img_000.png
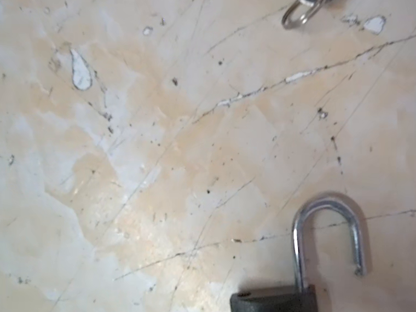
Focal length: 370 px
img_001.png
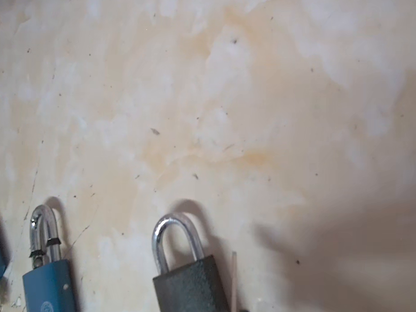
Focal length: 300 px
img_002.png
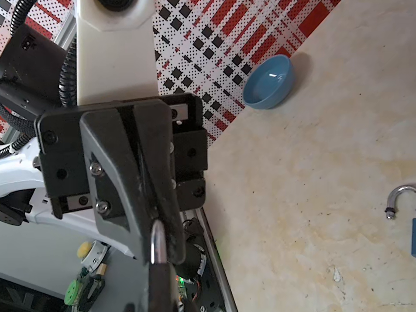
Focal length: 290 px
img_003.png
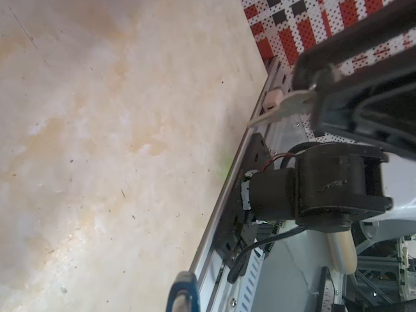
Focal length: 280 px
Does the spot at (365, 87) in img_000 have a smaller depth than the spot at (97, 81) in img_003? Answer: yes
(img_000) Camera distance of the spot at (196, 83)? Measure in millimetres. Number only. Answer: 149
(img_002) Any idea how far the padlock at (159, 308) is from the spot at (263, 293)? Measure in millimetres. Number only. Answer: 423
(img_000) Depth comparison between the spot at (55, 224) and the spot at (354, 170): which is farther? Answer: spot at (55, 224)
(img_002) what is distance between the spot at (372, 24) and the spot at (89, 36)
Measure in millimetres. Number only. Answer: 567
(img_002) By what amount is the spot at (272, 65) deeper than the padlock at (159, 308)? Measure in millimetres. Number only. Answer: 595
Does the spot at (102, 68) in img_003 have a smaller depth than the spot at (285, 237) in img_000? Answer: no
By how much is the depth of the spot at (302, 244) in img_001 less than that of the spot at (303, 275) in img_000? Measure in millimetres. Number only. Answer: 22
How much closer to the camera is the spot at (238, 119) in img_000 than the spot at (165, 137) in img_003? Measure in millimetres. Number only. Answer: 135
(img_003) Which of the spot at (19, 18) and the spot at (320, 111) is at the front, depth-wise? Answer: spot at (320, 111)
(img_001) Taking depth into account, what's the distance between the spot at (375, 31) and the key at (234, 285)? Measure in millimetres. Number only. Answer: 102
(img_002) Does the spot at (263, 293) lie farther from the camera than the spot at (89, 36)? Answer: yes
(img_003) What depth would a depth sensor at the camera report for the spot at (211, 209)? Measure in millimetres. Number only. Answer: 327
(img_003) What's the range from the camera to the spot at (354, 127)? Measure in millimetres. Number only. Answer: 112
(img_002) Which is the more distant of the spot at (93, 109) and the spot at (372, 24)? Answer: spot at (372, 24)
